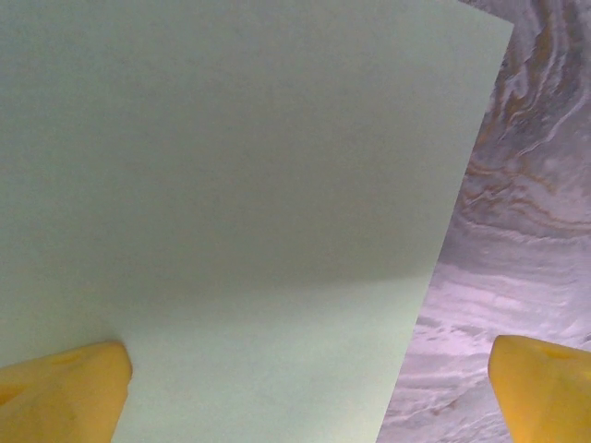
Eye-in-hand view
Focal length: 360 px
The distance from the camera to pixel column 270, row 96 is eight centimetres.
Pixel column 216, row 159 has a depth from the camera of eight centimetres.
The distance separating pixel column 80, row 125 and pixel column 216, row 159 is roughly three centimetres.
For pixel column 315, row 344 versus pixel column 142, row 53, closer to the camera is pixel column 142, row 53.
The straight-line distance between pixel column 270, row 96 and pixel column 139, row 168 is three centimetres.
In this image, the depth of pixel column 198, row 217 is roughly nine centimetres.
